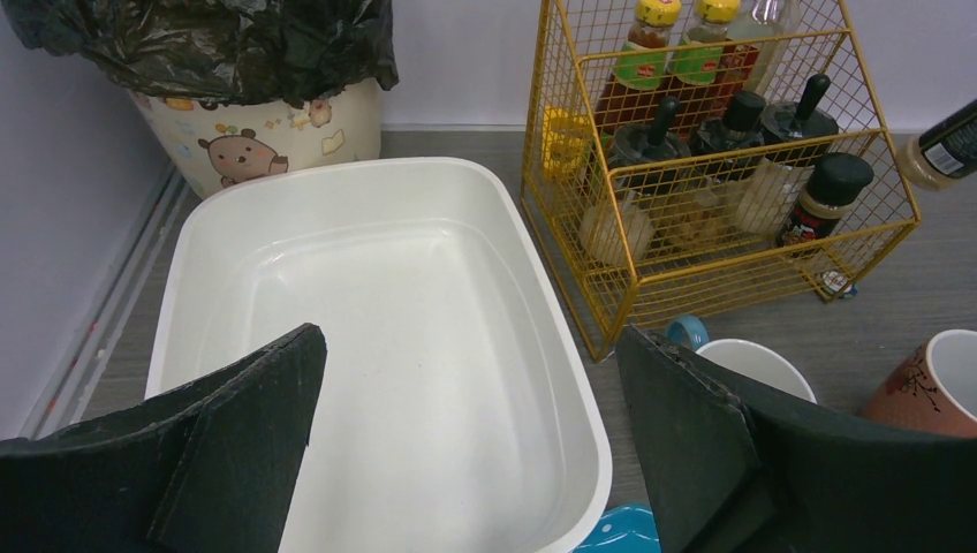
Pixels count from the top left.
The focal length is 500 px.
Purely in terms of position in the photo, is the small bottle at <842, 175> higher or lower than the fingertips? Higher.
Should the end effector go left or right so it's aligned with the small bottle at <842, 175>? Right.
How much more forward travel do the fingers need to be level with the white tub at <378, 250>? About 25.6 centimeters.
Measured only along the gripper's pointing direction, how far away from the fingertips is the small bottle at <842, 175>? About 22.2 centimeters.
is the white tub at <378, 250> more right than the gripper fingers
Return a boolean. False
